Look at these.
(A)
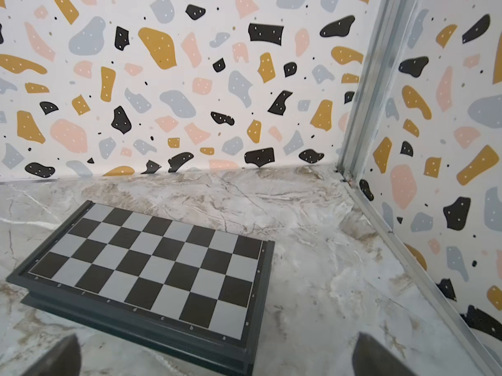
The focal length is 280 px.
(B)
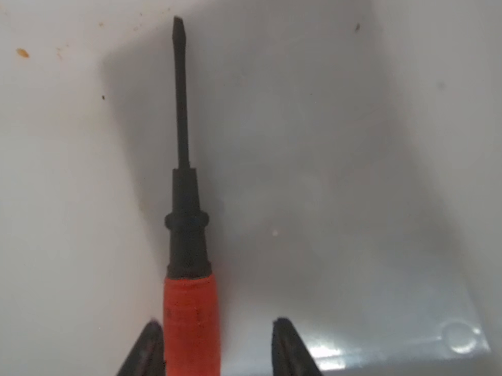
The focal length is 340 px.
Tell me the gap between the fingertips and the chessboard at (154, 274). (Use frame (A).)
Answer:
roughly 0.194 metres
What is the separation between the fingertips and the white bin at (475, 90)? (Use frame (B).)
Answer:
roughly 0.096 metres
